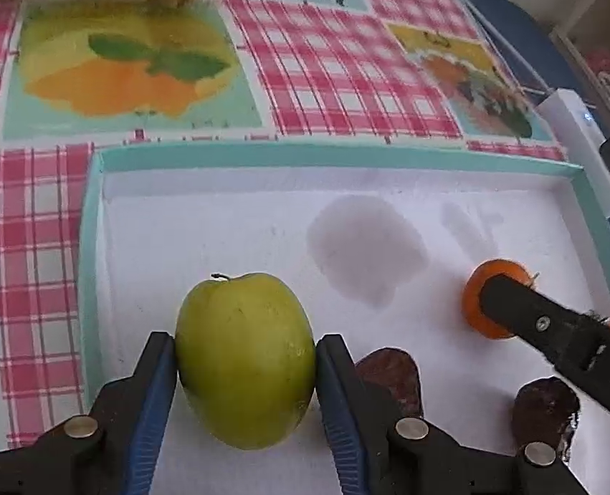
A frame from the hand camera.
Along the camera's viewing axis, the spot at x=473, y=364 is 18.9 centimetres out.
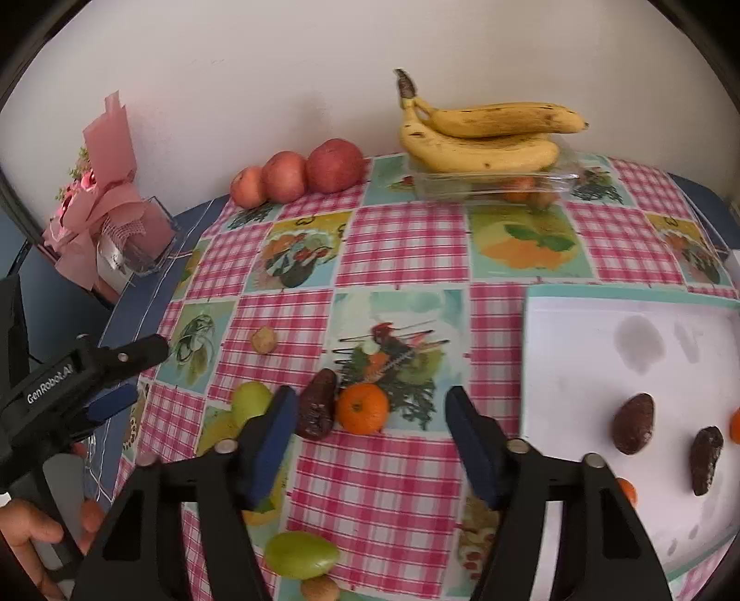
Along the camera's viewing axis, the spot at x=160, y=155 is 41.2 centimetres out.
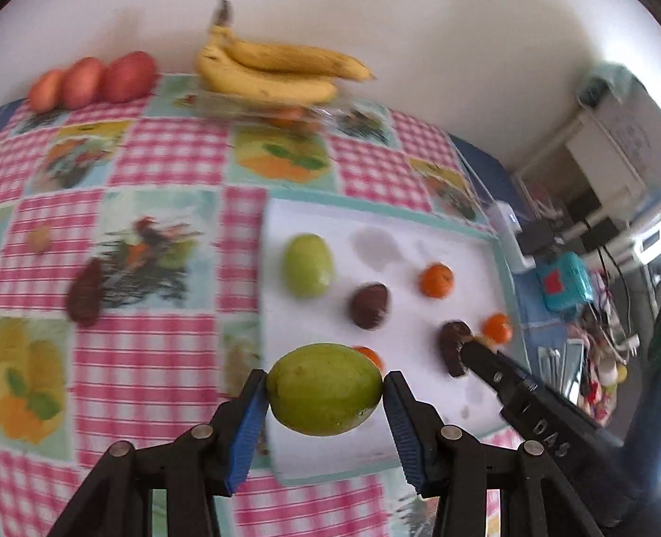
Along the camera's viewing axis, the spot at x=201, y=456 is 5.8 centimetres out.
